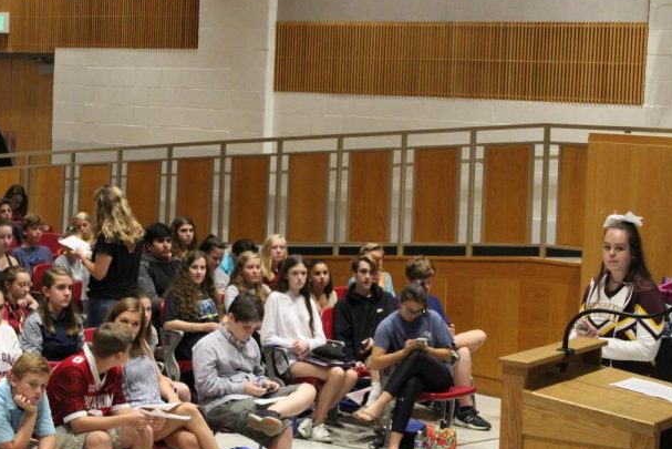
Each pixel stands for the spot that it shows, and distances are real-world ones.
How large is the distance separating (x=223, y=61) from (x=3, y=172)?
268cm

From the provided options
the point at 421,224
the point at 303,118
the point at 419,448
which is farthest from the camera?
the point at 303,118

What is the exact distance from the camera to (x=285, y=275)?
26.7 ft

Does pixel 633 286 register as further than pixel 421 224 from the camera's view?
No

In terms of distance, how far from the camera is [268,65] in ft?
41.2

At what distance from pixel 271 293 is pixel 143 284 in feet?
3.79

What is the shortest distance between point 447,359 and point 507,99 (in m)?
4.03

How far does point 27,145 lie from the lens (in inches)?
597

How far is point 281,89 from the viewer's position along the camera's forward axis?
1250 centimetres

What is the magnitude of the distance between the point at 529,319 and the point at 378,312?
1633 millimetres

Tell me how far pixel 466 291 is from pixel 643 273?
3853mm

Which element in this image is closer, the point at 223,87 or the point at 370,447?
the point at 370,447

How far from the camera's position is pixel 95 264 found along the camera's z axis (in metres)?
8.24

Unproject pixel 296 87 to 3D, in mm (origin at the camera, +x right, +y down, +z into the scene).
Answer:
(-398, -1370, 12402)

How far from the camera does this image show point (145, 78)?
13.6 meters

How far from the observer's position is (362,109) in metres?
12.0

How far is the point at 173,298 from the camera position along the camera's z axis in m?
8.07

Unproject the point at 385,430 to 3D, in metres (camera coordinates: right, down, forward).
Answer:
(0.31, 1.28, 7.73)

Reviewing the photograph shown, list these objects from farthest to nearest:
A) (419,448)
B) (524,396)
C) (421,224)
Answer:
(421,224)
(419,448)
(524,396)

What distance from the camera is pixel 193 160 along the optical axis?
38.7ft

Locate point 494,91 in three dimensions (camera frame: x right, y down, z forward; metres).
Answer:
(1.43, -1.20, 11.26)

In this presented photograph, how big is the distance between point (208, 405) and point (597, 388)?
9.69 feet

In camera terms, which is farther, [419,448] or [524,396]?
[419,448]
